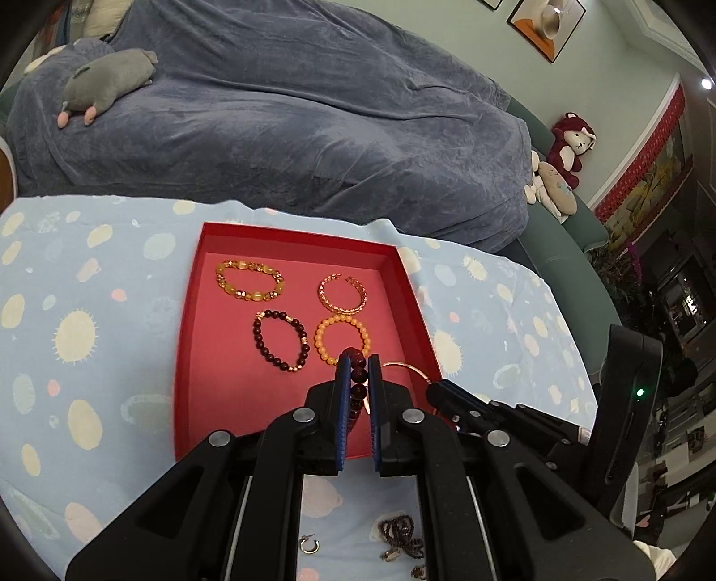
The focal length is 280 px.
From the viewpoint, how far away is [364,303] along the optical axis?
33.2cm

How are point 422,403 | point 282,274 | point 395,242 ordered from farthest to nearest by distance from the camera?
point 395,242 → point 282,274 → point 422,403

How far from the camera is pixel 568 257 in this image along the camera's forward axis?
1031 millimetres

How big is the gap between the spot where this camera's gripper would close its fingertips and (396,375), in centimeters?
18.3

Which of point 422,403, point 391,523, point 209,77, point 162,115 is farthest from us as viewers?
point 209,77

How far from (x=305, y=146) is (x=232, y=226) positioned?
55.2 centimetres

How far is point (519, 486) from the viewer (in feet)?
0.144

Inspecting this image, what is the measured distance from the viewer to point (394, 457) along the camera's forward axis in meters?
0.065

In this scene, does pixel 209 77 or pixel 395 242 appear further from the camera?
pixel 209 77

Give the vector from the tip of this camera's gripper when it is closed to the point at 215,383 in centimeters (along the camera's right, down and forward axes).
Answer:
(-13.1, 5.0, 8.6)

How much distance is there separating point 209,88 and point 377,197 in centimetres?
79.8

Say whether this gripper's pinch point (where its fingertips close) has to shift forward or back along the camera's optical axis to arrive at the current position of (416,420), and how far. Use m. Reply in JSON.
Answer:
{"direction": "back", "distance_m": 0.055}

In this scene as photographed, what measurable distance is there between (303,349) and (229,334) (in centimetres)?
7.7

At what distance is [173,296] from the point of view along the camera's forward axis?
0.246 meters

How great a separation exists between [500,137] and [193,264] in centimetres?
140.4

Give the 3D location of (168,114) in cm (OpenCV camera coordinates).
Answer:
(-55.9, -52.0, 54.0)

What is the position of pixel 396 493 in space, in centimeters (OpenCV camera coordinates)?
(3.7, 19.9, 21.4)

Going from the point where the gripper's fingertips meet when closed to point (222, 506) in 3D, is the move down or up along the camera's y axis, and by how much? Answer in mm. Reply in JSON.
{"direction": "down", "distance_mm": 17}

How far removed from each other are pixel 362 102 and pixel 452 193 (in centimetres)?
53.2

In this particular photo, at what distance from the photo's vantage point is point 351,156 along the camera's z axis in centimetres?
76.2

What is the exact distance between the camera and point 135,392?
0.174 m

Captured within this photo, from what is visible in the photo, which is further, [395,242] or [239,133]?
[239,133]

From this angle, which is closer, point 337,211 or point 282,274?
point 282,274

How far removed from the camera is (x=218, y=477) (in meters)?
0.048

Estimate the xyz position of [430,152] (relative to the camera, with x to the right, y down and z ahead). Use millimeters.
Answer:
(269, -515, 913)

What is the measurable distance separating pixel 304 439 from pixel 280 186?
2.629 ft

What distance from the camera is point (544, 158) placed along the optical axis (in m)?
1.538
